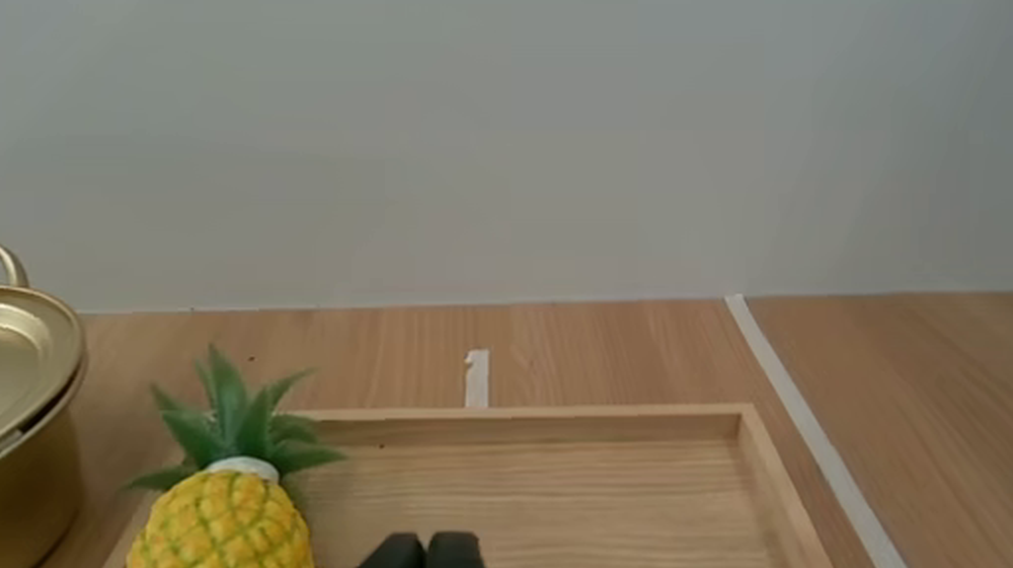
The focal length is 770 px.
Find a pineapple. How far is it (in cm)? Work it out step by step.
Location: (220, 567)
Opposite edges: (153, 504), (309, 532)
Size in the image = √((309 − 153)² + (532 − 504)²) = 158 px
Actual size ≈ 5.0 cm
Distance from the camera = focal length × actual size / size in the image = 770 × 5.0 / 158 = 24.4 cm
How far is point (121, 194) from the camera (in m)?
0.451
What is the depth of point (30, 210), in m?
0.454
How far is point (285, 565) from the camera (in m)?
0.235
